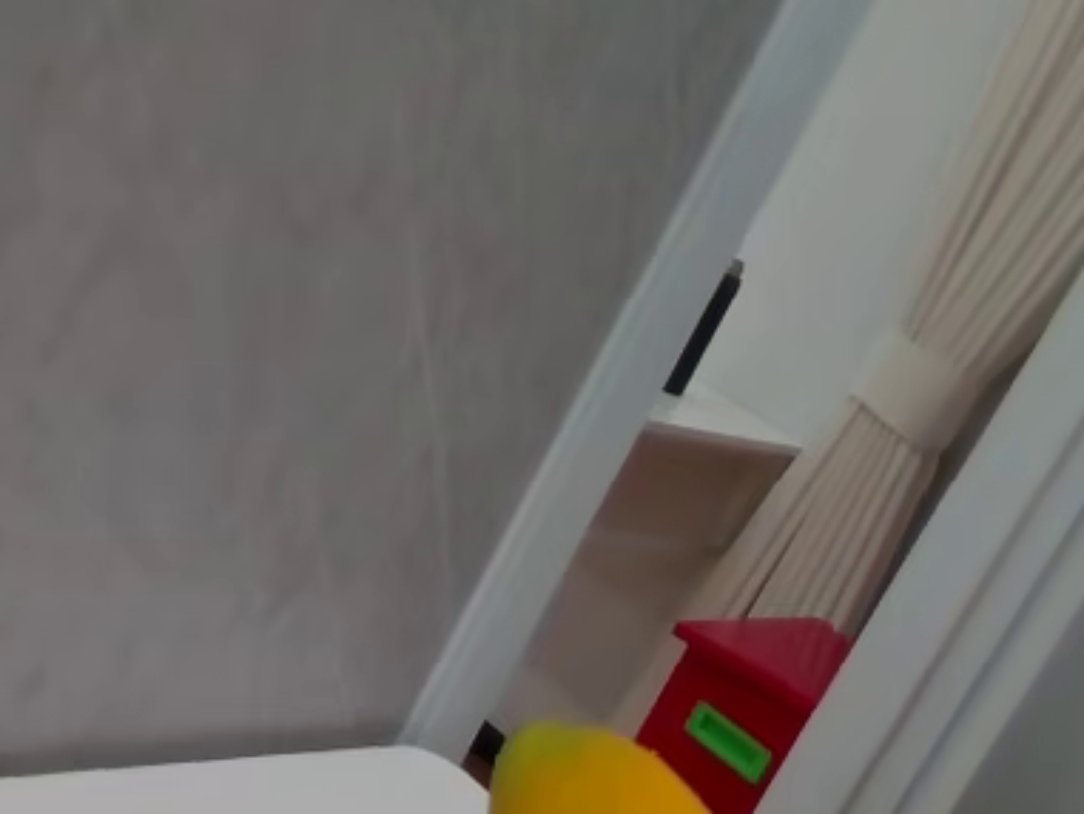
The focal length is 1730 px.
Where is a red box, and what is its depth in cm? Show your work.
Pixel: (749, 707)
Opposite edges: (675, 666), (795, 737)
Span in pixels = sqrt((795 - 675)**2 + (737 - 666)**2) = 139 px
Real span ~ 14.3 cm
Distance from the camera = focal length * real span / span in pixels = 1730 * 14.3 / 139 = 178.0 cm
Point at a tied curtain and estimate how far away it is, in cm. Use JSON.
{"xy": [948, 408], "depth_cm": 201.3}
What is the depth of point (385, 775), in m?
0.807
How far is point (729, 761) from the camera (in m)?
1.704
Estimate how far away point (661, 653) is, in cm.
229.4
